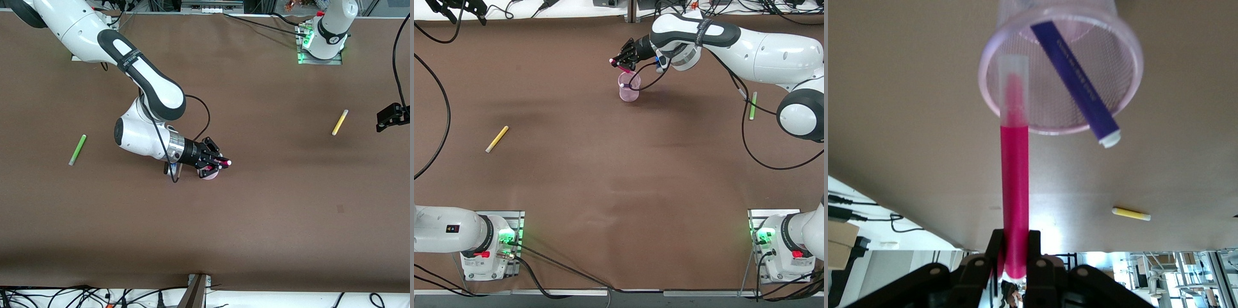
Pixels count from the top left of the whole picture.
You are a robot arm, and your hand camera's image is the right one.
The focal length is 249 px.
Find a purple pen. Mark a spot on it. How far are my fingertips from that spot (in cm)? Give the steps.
Where the fingertips would meet: at (1018, 245), depth ≈ 16.4 cm
Purple pen: at (1078, 82), depth ≈ 14.3 cm
Ahead = object depth - fingertip depth = 14.3 - 16.4 = -2.1 cm
Right of the fingertips ≈ 3.6 cm
Down from the fingertips ≈ -10.2 cm
Distance = √(ahead² + right² + down²) = √((-2.1)² + 3.6² + (-10.2)²) = 11.0 cm
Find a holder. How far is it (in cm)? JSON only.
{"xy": [1123, 97], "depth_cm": 14.4}
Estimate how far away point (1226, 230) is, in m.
0.80
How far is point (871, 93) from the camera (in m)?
0.28
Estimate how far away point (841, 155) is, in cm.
40.1
